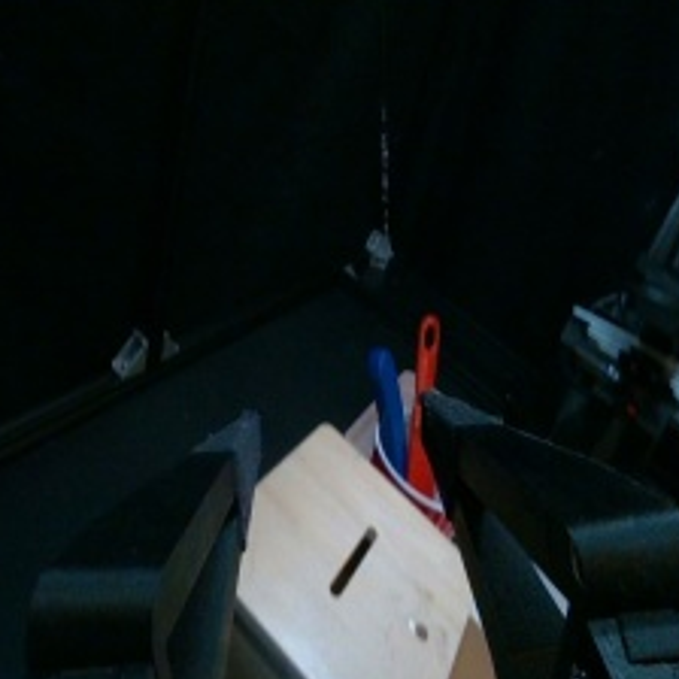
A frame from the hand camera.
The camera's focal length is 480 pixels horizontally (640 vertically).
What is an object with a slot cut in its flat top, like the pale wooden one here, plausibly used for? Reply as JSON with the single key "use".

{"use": "having things dropped in through the slot"}

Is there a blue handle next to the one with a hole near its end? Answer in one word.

Yes

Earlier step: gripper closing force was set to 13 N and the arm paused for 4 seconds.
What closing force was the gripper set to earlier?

It was 13 N.

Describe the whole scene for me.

A gripper with two dark fingers is over a pale wooden surface that has a slot in it. Behind the wood, a red and a blue handled item stand in a container with a white rim. The surroundings are mostly black, with some dim equipment at the right.

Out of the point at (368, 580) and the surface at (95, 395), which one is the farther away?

the surface at (95, 395)

